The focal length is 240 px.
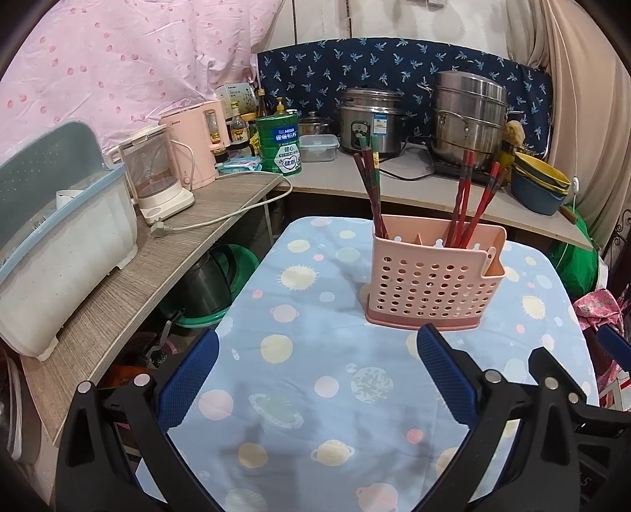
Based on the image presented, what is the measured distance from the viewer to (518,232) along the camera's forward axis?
521 mm

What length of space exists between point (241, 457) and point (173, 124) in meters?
0.73

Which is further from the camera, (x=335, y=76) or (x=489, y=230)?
(x=335, y=76)

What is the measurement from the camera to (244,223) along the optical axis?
0.76 m

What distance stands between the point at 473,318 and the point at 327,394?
0.23 meters

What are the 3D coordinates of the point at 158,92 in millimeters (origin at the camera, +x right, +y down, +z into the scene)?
(-506, -524, 520)

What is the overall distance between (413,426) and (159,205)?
665 mm

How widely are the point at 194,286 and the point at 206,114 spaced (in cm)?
48.6

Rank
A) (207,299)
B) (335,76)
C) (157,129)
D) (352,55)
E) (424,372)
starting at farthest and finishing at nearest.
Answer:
(335,76) → (352,55) → (207,299) → (157,129) → (424,372)

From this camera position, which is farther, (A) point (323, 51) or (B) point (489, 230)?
(A) point (323, 51)

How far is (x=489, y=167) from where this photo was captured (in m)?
0.64

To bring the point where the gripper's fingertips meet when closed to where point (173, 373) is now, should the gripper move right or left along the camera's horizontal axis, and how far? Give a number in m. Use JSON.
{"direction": "left", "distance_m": 0.051}

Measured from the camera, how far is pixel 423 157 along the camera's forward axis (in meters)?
0.87

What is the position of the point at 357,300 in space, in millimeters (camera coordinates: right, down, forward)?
(67, 71, 377)

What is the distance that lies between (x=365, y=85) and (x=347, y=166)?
0.42m

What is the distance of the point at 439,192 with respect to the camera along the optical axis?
1.980ft

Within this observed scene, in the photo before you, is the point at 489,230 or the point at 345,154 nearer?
the point at 489,230

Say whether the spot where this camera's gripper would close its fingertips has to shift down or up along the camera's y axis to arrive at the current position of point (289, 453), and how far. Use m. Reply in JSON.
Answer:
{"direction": "down", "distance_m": 0.186}

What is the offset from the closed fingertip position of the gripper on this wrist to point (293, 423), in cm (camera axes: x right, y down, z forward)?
(-2.6, 16.1, 10.2)

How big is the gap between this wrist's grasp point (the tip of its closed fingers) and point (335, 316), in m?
0.23

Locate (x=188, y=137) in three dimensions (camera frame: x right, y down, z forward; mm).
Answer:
(-351, -324, 542)

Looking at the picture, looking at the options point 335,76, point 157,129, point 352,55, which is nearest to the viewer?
point 157,129

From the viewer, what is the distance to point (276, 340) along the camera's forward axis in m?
0.33

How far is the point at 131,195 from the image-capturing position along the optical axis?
0.51 meters

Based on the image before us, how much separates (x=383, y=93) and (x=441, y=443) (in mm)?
928

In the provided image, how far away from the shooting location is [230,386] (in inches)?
10.68

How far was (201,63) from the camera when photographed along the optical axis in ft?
2.14
